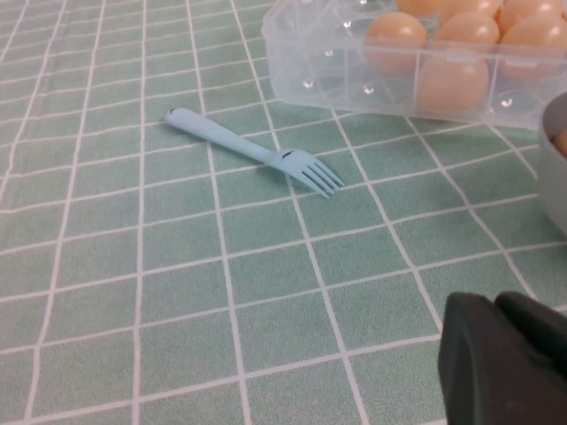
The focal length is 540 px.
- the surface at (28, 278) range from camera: 12.5 inches
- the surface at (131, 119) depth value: 17.5 inches
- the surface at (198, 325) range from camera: 10.8 inches
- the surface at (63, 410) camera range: 9.8 inches
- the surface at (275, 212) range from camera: 13.1 inches
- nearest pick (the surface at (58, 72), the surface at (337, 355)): the surface at (337, 355)
